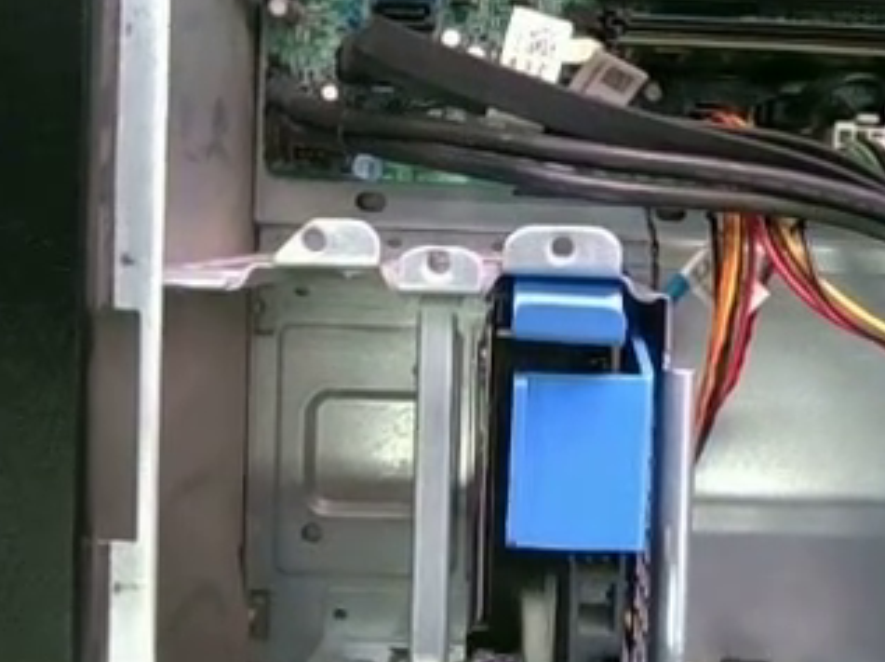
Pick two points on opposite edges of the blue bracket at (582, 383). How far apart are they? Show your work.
True size ≈ 4.0 cm
Edge pixels: (580, 552), (584, 281)
Size in the image = √((584 − 580)² + (552 − 281)²) = 271 px
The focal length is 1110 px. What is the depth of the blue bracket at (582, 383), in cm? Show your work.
Depth = focal length × true size / size in the image = 1110 × 4.0 / 271 = 16.4 cm
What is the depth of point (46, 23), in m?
0.14
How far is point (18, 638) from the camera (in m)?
0.14
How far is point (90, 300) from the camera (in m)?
0.14
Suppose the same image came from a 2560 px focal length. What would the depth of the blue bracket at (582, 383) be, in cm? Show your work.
Depth = focal length × true size / size in the image = 2560 × 4.0 / 271 = 37.8 cm
